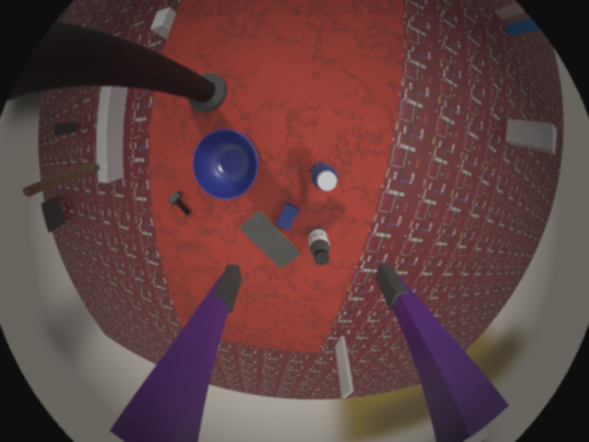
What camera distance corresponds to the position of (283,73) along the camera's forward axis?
1.030 ft

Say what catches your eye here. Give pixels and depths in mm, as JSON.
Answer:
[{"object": "block", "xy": [287, 215], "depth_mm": 417}, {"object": "bolt", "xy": [179, 203], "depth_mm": 404}, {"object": "phone", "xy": [270, 238], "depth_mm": 449}, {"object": "bottle", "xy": [319, 246], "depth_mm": 370}, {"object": "bowl", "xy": [225, 164], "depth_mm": 387}]

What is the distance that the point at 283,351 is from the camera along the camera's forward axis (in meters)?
1.999

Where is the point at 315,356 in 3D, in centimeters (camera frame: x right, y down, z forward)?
(26.5, 173.5, 205.0)

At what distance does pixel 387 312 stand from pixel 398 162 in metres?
1.486

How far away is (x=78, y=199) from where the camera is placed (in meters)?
1.282

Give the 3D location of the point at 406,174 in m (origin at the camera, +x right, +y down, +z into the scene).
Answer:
(0.780, -0.324, 1.172)

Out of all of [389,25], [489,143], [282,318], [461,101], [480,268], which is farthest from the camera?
[480,268]

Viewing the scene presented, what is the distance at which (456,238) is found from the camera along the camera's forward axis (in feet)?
4.452

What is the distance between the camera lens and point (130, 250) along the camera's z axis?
149.7 cm

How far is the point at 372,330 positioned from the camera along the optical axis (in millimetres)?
1821

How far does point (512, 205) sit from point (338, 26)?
101.75 inches

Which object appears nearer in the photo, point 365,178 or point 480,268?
point 365,178

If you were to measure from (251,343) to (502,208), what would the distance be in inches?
100.01

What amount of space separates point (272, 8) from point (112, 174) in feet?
5.445

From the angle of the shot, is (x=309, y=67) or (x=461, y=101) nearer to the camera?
(x=309, y=67)

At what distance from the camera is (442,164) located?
1.121 metres

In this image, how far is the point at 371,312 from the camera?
1695 mm
